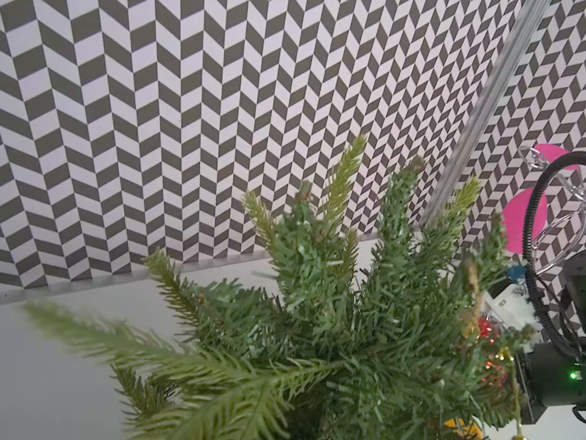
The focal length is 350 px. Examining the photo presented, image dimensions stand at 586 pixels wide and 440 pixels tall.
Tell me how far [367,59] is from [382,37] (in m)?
0.035

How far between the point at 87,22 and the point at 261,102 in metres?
0.200

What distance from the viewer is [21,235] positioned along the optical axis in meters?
0.506

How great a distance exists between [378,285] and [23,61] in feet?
1.387

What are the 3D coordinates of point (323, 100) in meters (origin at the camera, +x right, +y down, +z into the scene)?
(0.053, -0.169, 0.567)

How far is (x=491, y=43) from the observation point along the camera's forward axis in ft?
2.088

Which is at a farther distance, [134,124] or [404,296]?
[134,124]

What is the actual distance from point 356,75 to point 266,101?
14.9 centimetres

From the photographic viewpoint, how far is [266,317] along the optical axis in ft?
0.556

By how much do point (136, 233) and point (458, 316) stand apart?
0.513m

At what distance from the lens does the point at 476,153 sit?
75.6cm

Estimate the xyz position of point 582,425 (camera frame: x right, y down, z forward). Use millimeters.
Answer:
(516, 343, 525)

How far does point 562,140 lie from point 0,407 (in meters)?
0.902

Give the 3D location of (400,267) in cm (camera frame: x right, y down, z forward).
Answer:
(5.4, 2.3, 16.8)

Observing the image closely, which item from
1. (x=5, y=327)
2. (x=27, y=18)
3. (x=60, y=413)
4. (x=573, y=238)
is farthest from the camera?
(x=573, y=238)

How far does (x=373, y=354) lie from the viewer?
15.7cm

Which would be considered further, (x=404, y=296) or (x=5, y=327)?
(x=5, y=327)

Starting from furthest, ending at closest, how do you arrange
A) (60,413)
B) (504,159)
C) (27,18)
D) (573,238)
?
1. (504,159)
2. (573,238)
3. (60,413)
4. (27,18)

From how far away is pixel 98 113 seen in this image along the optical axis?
0.462m

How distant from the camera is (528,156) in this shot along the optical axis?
2.168ft

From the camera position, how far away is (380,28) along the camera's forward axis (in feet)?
1.755

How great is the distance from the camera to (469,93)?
0.686m

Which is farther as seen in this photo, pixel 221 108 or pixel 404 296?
pixel 221 108
